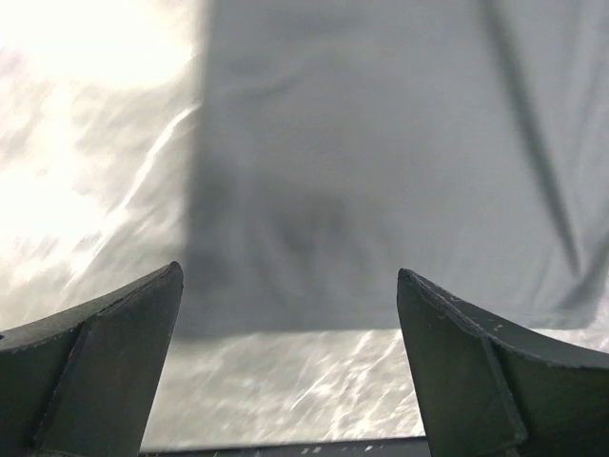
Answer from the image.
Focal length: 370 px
Say how far pixel (406, 276) is from pixel (246, 264). Answer in millimetres. Digits only.
127
Distance from camera to pixel (130, 430): does it exceed 80 mm? (Y/N)
Y.
Work out which of pixel (206, 120) and pixel (246, 264) is closer to the camera.
pixel (206, 120)
